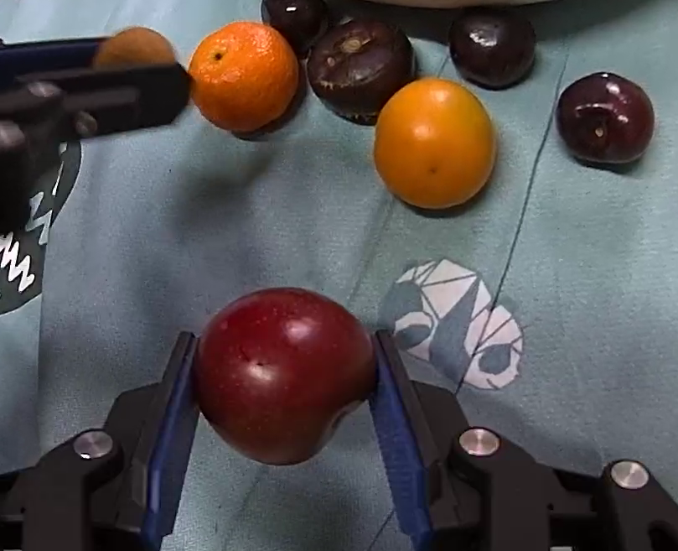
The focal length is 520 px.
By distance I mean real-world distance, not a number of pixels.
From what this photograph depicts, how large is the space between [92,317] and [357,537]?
13.7 centimetres

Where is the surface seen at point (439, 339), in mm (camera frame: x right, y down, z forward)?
(30, 19, 152)

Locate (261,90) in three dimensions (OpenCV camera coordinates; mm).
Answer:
(-28, -68, 180)

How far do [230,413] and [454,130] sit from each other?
0.312 ft

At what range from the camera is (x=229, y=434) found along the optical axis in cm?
10.5

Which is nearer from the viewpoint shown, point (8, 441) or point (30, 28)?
point (8, 441)

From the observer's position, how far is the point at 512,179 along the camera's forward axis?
0.520ft

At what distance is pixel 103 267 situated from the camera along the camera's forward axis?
0.671 feet

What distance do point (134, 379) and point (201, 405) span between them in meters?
0.09

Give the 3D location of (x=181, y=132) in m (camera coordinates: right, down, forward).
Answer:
(-0.071, -0.063, 0.217)

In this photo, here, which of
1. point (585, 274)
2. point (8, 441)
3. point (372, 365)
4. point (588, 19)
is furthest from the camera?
point (8, 441)

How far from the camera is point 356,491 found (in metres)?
0.14

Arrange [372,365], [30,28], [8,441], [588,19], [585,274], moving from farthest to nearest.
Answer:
[30,28] > [8,441] > [588,19] > [585,274] > [372,365]

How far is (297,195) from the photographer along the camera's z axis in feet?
0.61

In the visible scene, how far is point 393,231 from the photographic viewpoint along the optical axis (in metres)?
0.17

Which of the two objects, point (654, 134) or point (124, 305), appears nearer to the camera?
point (654, 134)

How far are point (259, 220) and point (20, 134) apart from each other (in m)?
0.12

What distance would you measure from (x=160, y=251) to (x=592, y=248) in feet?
0.52

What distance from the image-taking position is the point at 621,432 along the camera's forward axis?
0.12m

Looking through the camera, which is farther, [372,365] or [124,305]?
[124,305]

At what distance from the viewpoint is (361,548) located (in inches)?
5.40

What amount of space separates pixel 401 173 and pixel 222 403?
83 mm

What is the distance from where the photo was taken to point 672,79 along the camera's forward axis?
0.14m
